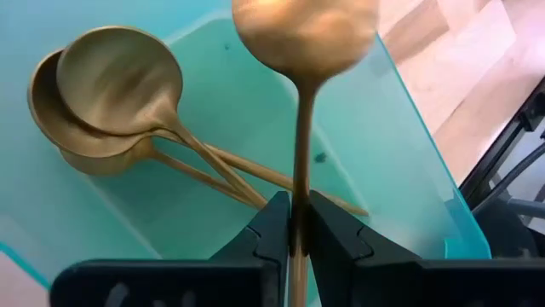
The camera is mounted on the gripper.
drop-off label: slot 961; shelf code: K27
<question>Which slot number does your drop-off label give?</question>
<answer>Slot 961</answer>
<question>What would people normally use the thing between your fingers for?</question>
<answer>It's normally used for scooping, stirring or eating food.</answer>
<question>the depth at the spot at [513, 163]?</question>
<answer>23.9 cm</answer>
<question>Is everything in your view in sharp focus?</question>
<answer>No, the picture is somewhat soft, and the top of the nearest object is blurred.</answer>
<question>quick check: the slim gold spoon located at [304, 51] or the spot at [20, 132] closer to cam?</question>
<answer>the slim gold spoon located at [304, 51]</answer>
<question>For my depth test, please say which of the spot at [348, 252] and the spot at [209, 138] is the farther object.</question>
<answer>the spot at [209, 138]</answer>
<question>how far past the spot at [162, 252] is the spot at [404, 37], depth-wise</question>
<answer>5.5 cm</answer>
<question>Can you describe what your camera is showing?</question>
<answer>A black gripper holds a gold spoon upright above a teal, see-through bin where more gold spoons are lying, with a wood-patterned surface beyond it.</answer>
